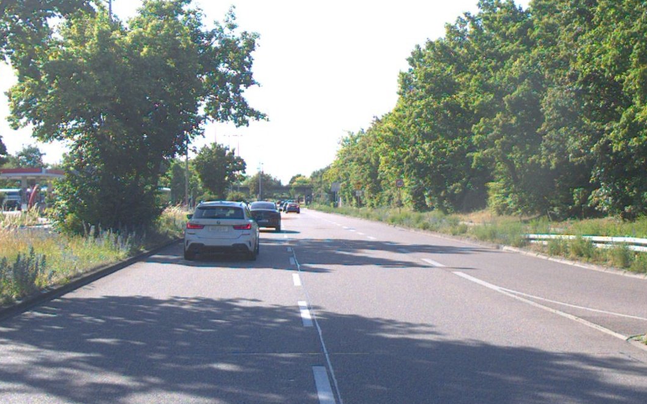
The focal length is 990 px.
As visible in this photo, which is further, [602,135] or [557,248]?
[602,135]

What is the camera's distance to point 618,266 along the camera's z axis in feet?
79.3

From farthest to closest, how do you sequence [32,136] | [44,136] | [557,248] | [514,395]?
[32,136]
[44,136]
[557,248]
[514,395]

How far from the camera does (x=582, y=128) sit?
37872mm

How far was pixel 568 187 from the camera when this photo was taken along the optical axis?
44525 millimetres

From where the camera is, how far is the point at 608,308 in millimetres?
14563

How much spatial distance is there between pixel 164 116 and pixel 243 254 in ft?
36.0

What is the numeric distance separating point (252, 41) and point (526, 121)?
43.8ft

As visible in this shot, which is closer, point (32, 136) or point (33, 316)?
point (33, 316)

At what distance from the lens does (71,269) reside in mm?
17787

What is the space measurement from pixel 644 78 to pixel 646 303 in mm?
14964

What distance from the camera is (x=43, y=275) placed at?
51.0 feet

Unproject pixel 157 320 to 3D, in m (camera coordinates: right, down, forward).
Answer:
(-2.09, 1.42, 12.59)

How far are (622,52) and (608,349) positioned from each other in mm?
21886

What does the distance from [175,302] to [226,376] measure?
21.0ft

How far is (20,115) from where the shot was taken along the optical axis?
30474 mm

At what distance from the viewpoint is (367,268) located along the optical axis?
74.8ft

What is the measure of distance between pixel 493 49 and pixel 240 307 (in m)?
38.8

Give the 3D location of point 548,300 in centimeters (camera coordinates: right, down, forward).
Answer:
(362, 151, 1571)

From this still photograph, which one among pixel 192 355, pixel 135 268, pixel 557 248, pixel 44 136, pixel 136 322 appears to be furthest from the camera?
pixel 44 136

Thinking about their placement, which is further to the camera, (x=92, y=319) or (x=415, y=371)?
(x=92, y=319)

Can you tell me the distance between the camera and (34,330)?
11.5 m

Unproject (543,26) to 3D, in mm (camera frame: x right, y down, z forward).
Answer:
(10434, -7943, 46223)
